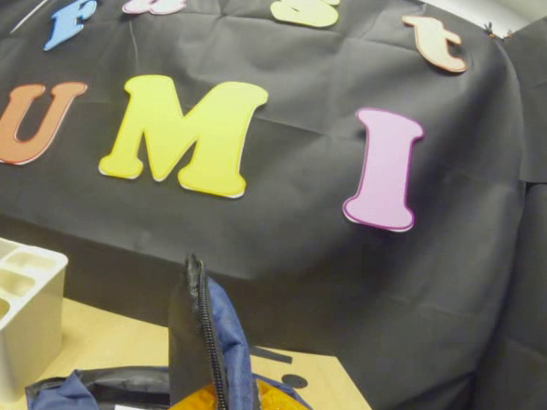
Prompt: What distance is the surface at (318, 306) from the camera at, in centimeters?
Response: 67.0 cm

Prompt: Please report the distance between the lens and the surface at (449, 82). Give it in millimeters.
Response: 741 mm

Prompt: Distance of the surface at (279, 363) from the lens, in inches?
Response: 23.7 in

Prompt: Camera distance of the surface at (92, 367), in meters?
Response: 0.390 m

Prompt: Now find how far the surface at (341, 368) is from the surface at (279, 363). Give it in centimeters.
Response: 16.1 cm

